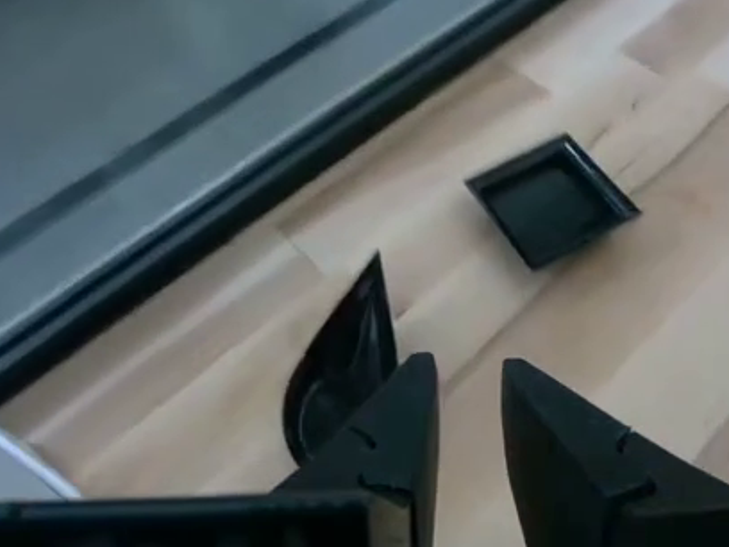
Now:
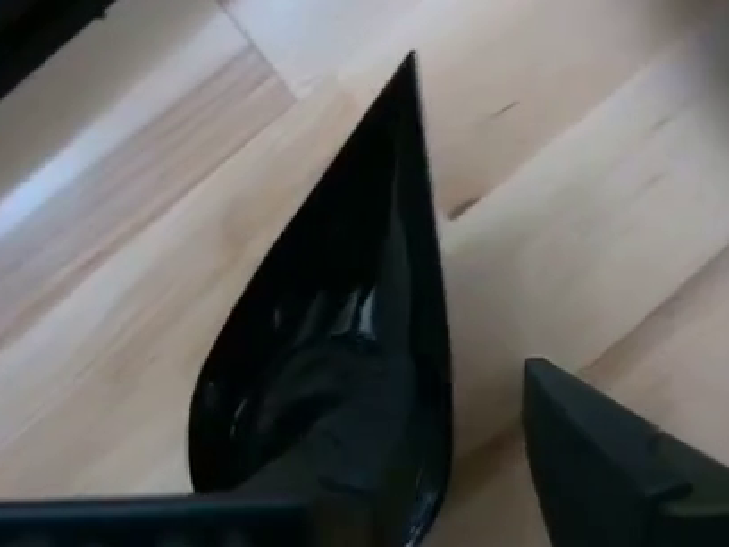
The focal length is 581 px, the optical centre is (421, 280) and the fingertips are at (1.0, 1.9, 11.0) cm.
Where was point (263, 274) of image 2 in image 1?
[312, 347]
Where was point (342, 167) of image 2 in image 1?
[349, 298]
